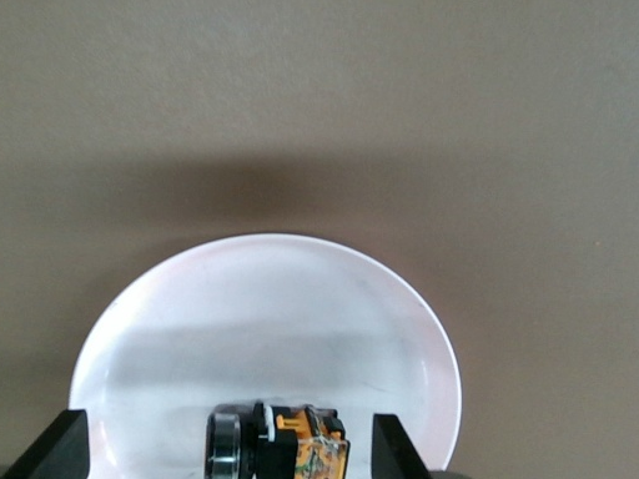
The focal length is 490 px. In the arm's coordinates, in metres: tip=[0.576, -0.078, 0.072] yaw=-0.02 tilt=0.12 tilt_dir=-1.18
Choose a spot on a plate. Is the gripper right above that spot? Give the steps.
Plate: pixel (276, 318)
Spot straight below the gripper: (235, 339)
Offset right in the image ≈ 0.020 m
Offset up in the image ≈ 0.010 m
Image right, in the arm's axes = (cos(yaw), sin(yaw)) = (cos(-0.02), sin(-0.02)) = (1.000, -0.020)
Image up, in the arm's axes = (-sin(yaw), cos(yaw)) = (0.020, 1.000)
Move = offset right · image right + offset up · image up = 0.020 · (1.000, -0.020) + 0.010 · (0.020, 1.000) = (0.020, 0.010) m
Target = tip + move = (0.576, -0.078) + (0.020, 0.010) = (0.596, -0.068) m
Distance to move = √(0.020² + 0.010²) = 0.022 m
Lined up (within 0.02 m)? 0.022 ≥ 0.02, so no
